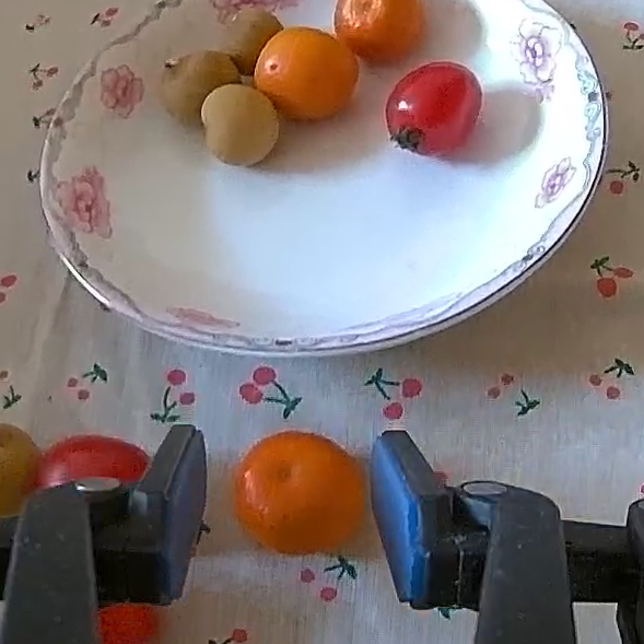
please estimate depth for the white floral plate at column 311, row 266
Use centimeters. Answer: around 25.8 centimeters
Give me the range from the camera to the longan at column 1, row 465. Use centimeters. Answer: around 21.6 centimeters
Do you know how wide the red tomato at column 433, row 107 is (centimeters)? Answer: around 3.2 centimeters
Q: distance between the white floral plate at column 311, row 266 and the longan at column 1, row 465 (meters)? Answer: around 0.113 meters
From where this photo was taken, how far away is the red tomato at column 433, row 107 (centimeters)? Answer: around 25.8 centimeters
